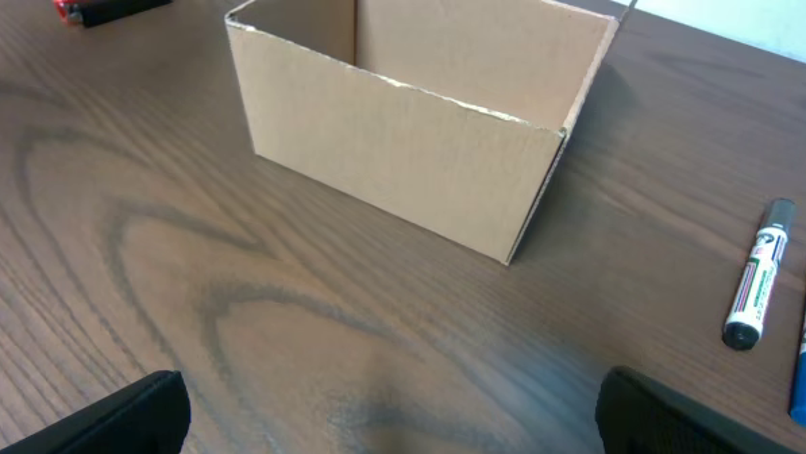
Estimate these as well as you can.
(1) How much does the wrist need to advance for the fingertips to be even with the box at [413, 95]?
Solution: About 15.8 centimetres along the axis.
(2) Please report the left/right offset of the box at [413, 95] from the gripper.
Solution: Should be 1.2 centimetres to the right.
